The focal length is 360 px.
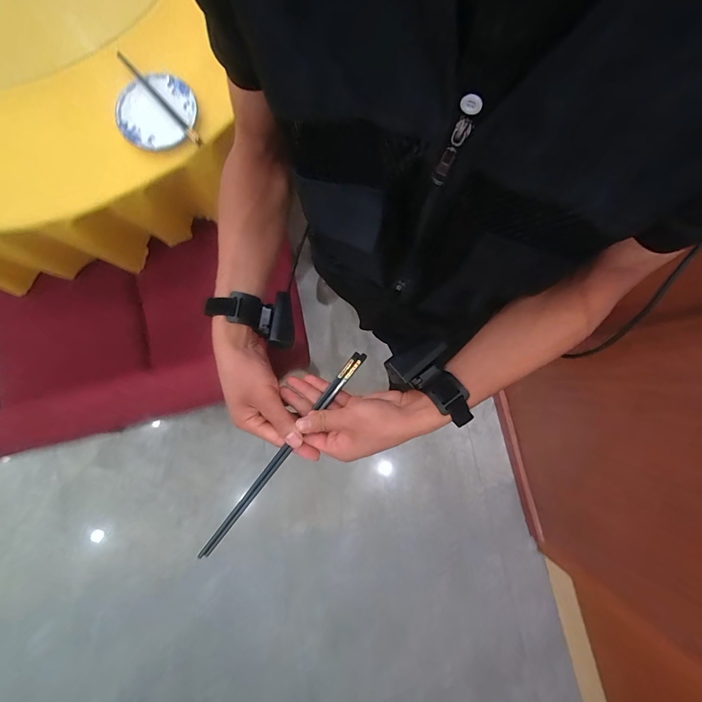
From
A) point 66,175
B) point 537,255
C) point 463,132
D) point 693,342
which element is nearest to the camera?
point 463,132

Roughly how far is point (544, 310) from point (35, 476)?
1760 mm

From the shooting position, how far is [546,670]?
1260 millimetres

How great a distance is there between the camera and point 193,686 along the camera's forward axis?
4.335 ft

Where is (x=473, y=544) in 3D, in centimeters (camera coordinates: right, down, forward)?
(45.6, 72.2, 132.6)

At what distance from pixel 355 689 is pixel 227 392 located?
143.4cm

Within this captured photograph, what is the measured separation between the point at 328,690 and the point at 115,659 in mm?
777

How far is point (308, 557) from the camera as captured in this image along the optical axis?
4.458 feet

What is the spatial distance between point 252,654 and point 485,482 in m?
1.10

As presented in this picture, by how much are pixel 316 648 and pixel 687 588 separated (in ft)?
3.81

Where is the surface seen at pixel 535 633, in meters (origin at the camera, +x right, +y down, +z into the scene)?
(0.668, 1.020, 1.285)

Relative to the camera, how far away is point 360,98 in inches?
9.16

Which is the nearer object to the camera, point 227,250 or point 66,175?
point 227,250

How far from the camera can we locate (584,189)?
22.0cm

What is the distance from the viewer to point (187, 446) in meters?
1.41

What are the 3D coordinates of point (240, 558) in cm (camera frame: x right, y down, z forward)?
(-41.7, 78.4, 134.4)

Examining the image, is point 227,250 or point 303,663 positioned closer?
point 227,250

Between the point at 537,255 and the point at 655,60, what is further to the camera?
the point at 537,255

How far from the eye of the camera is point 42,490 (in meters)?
1.33

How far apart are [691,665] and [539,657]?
0.60 m

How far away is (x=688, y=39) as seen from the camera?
0.15 meters

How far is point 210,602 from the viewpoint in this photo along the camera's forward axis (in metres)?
1.33

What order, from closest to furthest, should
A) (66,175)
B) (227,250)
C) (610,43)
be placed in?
(610,43) → (227,250) → (66,175)
